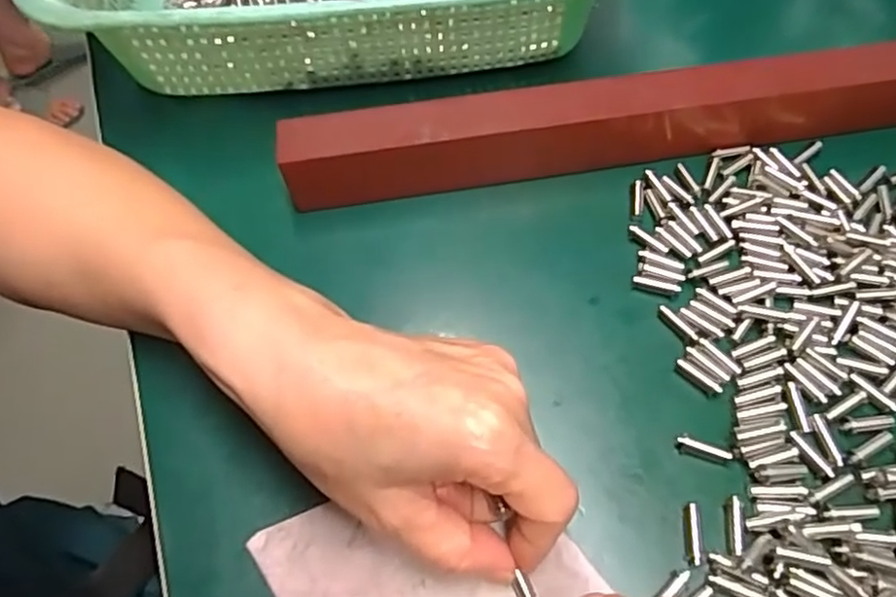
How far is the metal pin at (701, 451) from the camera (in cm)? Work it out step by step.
Edge pixels: (675, 440), (733, 461)
Real span ≈ 2.4 cm
Span in the image = √((733 - 675)² + (461 - 440)²) = 62 px
Focal length ≈ 670 px
Depth = focal length × real span / span in the image = 670 × 2.4 / 62 = 25.9 cm
